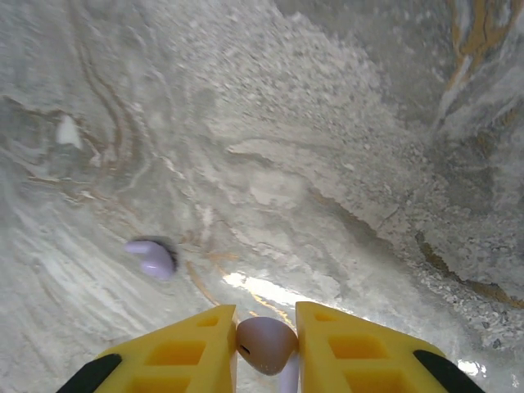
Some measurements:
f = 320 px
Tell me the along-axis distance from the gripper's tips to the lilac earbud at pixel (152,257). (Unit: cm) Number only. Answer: 5.8
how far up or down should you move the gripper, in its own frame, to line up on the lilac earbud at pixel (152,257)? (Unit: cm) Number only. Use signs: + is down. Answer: 2.0
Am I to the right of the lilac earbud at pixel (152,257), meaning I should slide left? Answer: Yes.
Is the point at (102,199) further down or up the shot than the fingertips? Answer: Up.
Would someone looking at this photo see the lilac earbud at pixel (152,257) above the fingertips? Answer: Yes.
